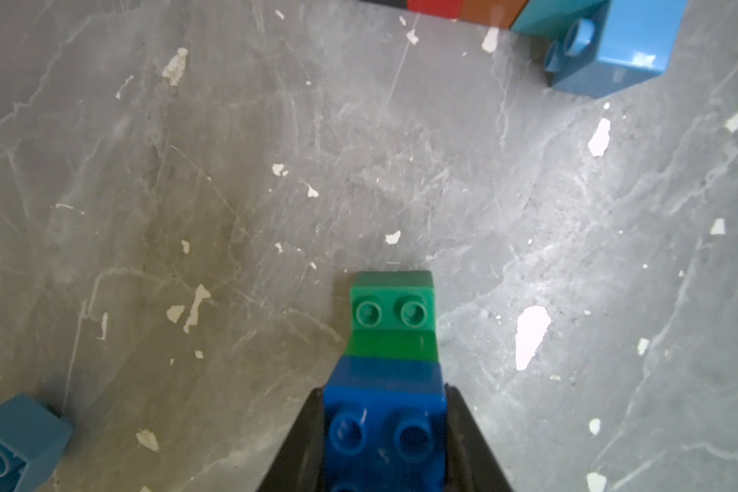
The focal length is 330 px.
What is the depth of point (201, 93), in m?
0.138
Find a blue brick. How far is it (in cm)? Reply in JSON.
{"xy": [16, 441], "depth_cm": 14.7}
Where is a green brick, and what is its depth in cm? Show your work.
Position in the image: (391, 296)
Endpoints: (351, 302), (434, 302)
Span in the image = 434 - 351 = 83 px
True span: about 3.0 cm
Distance = focal length * true span / span in the image = 330 * 3.0 / 83 = 11.9 cm
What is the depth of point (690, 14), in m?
0.115
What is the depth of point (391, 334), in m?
0.113
